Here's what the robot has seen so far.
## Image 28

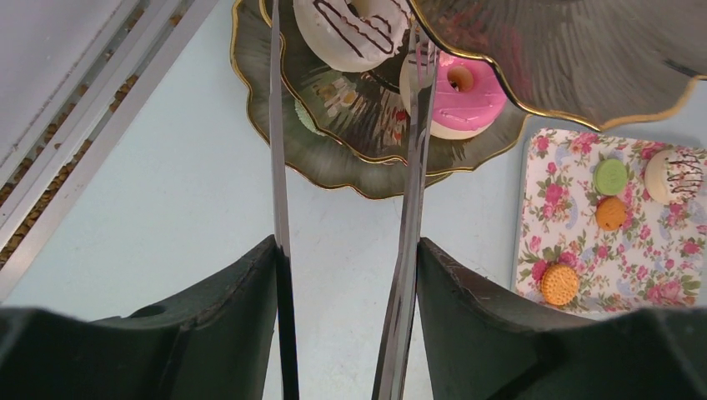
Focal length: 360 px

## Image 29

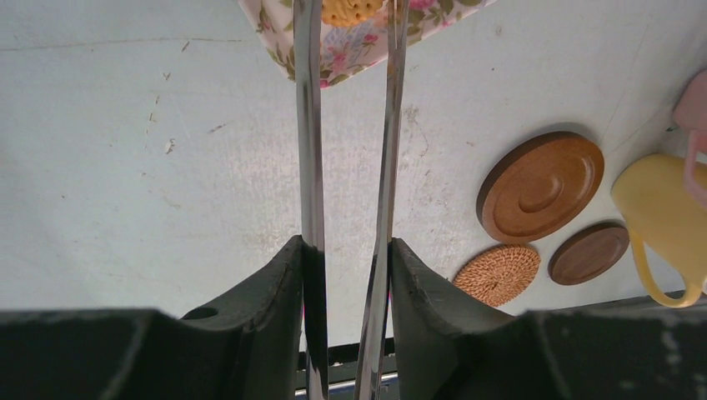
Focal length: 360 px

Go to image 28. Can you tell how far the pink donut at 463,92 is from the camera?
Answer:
Approx. 21.7 cm
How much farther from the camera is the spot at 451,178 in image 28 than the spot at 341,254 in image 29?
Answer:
8.3 cm
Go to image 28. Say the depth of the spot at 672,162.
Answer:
Approx. 43.1 cm
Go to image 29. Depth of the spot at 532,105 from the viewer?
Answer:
Approx. 25.5 cm
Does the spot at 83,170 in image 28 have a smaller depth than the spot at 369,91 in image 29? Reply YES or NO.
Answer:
NO
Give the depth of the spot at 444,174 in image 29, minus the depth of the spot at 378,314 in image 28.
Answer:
-9.9 cm
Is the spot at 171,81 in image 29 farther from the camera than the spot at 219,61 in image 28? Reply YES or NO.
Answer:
NO
